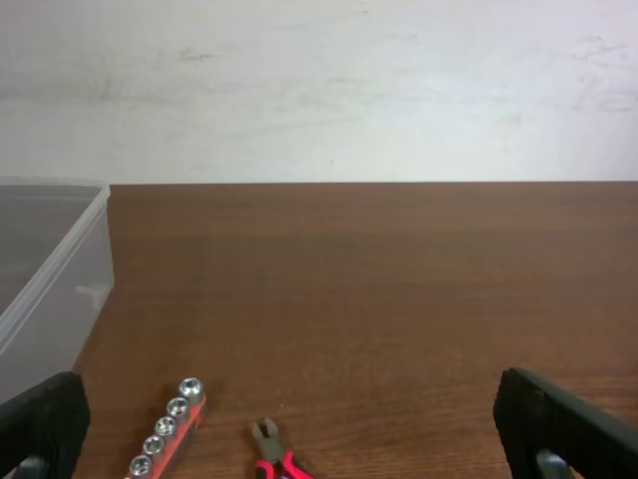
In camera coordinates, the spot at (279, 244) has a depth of 0.479 m.
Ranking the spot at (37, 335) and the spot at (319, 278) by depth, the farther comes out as the spot at (319, 278).
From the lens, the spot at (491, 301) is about 0.416 m away.
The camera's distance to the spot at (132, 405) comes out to 0.283 m.
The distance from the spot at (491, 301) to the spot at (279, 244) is 0.222 m.
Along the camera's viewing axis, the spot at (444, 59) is 0.583 m out.
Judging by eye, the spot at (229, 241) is 0.478 m from the camera.
